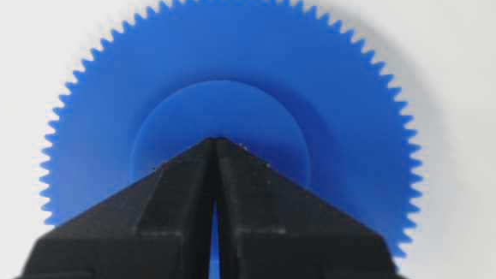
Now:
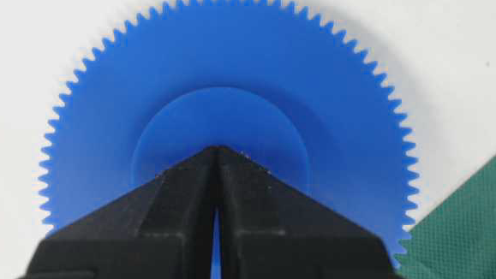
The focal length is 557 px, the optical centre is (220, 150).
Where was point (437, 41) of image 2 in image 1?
out of view
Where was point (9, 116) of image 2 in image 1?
hidden
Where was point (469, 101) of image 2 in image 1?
out of view
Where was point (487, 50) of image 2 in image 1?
out of view
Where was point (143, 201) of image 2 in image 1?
on the gripper
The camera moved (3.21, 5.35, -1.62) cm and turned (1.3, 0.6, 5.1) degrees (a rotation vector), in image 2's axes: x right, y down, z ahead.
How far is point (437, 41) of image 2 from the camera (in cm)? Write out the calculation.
Same point in image 1: out of view, so can't triangulate
Estimated depth ≈ 18.1 cm
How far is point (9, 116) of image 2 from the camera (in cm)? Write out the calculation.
Same point in image 1: hidden, so can't triangulate
Estimated depth ≈ 20.2 cm
